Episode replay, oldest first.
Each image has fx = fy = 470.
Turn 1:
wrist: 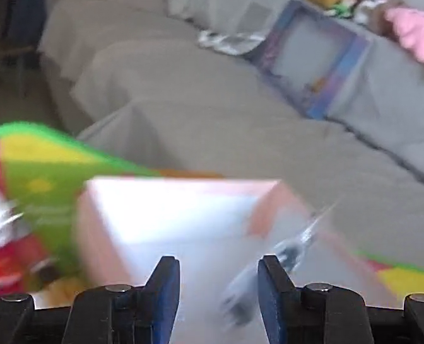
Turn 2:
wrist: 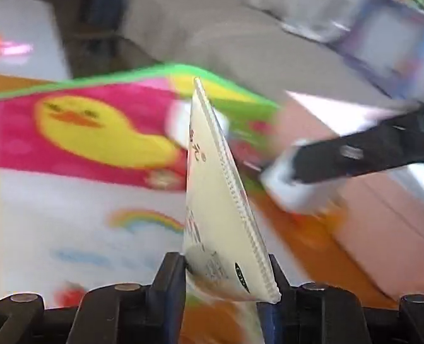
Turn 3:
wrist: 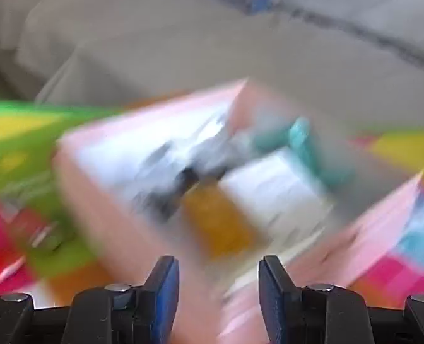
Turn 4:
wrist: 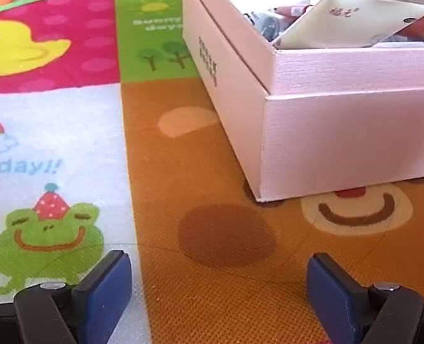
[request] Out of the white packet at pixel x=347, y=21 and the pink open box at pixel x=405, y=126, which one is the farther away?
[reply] pink open box
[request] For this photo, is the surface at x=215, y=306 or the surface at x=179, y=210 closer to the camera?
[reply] surface at x=215, y=306
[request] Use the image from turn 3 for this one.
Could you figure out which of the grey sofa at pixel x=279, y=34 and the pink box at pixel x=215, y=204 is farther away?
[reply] grey sofa
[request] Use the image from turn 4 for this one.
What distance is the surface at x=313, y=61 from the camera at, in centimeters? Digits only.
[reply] 16.8
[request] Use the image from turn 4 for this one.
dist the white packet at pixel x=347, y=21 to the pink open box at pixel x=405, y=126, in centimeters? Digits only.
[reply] 6.4
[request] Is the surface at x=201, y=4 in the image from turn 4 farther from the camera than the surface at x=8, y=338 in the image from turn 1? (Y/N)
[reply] Y
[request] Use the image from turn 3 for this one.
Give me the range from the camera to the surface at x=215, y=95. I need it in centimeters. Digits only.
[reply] 42.8
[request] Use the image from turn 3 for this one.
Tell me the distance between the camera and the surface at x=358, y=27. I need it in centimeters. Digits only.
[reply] 110.2
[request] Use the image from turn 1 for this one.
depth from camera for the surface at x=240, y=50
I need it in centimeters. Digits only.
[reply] 155.1
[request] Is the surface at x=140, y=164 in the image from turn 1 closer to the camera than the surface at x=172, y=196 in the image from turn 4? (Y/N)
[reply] N
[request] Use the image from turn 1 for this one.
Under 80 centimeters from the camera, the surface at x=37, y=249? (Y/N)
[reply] Y
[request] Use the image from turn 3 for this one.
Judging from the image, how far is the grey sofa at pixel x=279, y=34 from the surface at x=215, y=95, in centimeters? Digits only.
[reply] 66.2
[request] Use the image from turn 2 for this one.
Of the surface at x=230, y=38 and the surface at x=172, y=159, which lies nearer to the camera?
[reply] surface at x=172, y=159
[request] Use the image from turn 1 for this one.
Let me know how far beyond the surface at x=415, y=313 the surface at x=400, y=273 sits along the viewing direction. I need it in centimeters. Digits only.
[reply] 45.9
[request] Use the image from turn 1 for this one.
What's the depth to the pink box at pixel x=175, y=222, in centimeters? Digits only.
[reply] 42.2
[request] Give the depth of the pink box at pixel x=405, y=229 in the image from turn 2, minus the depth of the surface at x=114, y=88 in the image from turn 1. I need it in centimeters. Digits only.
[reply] -86.3
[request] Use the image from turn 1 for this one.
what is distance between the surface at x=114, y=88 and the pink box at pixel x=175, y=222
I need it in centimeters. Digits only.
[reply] 80.8
